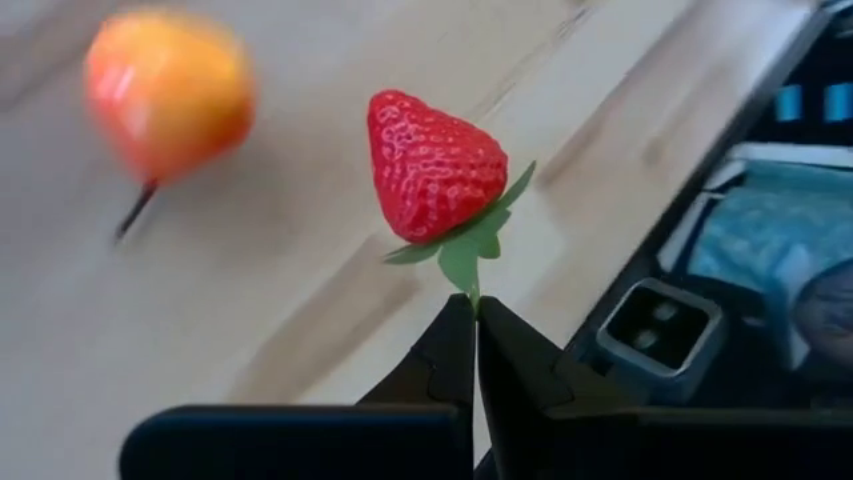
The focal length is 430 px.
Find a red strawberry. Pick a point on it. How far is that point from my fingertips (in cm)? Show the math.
Where the fingertips would meet: at (469, 319), depth ≈ 11.0 cm
Red strawberry: at (440, 160), depth ≈ 9.3 cm
Ahead = object depth − fingertip depth = 9.3 − 11.0 = -1.7 cm
Right of the fingertips ≈ -0.8 cm
Down from the fingertips ≈ -3.7 cm
Total distance = √(ahead² + right² + down²) = √((-1.7)² + (-0.8)² + (-3.7)²) = 4.1 cm
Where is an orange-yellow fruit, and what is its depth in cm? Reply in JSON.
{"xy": [169, 86], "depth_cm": 8.2}
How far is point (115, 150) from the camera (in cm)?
10.1
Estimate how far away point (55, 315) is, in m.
0.101
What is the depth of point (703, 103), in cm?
26.8
